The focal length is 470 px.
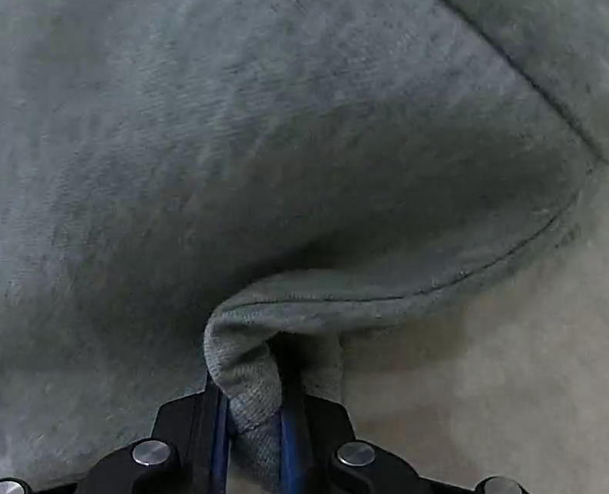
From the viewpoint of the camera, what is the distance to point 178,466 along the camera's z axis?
75mm

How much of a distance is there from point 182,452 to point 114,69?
0.104 metres

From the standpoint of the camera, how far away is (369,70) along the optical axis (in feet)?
0.321

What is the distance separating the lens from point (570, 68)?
3.44 inches

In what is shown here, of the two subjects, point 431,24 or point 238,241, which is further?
point 238,241

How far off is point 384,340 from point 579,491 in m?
0.070

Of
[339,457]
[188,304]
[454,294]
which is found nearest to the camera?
[339,457]

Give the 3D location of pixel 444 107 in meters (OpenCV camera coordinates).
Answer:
(0.030, -0.029, 0.095)

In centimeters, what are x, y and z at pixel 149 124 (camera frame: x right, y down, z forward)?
(-4.0, -3.2, 11.7)

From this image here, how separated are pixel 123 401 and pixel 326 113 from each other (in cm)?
11.8

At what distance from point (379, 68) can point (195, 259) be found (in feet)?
0.224

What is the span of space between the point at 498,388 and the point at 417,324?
1.02 inches

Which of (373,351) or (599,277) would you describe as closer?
(599,277)

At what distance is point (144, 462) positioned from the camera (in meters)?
0.070

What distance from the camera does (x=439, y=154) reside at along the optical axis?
9.9cm

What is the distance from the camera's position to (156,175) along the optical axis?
0.119 meters

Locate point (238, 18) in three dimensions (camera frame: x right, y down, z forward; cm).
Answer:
(-1.5, -5.6, 10.5)

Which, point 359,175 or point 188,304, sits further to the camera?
point 188,304

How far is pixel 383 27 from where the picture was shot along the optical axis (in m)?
0.096

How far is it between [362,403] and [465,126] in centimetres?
7.4

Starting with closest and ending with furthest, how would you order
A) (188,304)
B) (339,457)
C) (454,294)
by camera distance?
(339,457)
(454,294)
(188,304)

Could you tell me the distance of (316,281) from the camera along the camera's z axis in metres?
0.108

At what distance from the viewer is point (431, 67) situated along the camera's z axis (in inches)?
3.68
